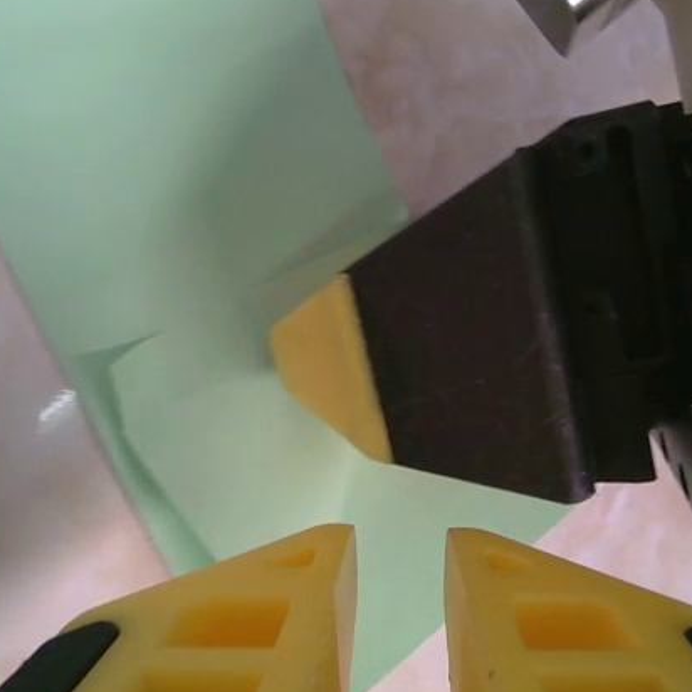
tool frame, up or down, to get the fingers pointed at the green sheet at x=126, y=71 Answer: Up
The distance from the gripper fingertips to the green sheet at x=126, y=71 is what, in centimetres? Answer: Approximately 11.9 centimetres
